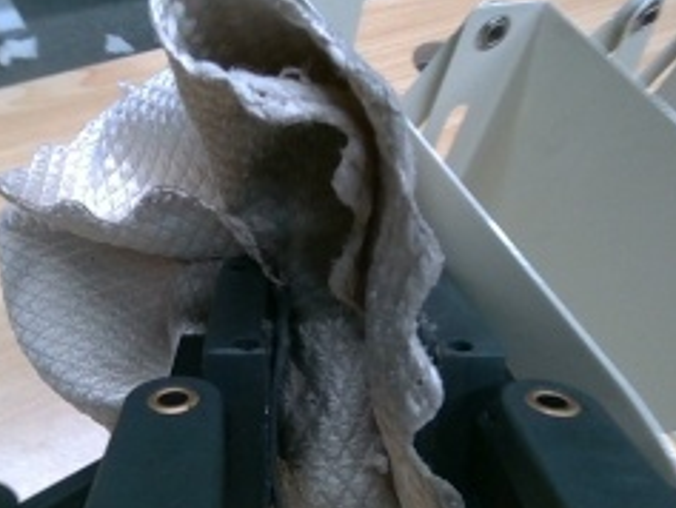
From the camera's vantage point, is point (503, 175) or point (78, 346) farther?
point (503, 175)

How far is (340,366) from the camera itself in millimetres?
88

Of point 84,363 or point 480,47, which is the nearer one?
point 84,363

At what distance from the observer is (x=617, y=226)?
0.169 metres

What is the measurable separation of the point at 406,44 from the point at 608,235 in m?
0.284

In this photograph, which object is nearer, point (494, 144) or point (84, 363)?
point (84, 363)

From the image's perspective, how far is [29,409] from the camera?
8.82 inches

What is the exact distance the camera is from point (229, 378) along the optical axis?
7.5 cm

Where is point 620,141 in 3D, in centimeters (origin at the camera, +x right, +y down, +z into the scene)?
(7.0, -2.8, 16.5)

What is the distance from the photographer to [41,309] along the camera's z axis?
113mm

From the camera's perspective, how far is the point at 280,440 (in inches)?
3.43

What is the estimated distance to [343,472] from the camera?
8.3cm

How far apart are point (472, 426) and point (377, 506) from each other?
1.7 cm

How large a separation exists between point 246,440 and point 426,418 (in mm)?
22

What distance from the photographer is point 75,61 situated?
4.153ft

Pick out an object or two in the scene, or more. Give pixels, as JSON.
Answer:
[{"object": "crumpled paper towel", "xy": [232, 212]}]

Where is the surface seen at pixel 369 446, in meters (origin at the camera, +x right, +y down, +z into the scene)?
(0.004, 0.026, 0.085)

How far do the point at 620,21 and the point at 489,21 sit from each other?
48 millimetres
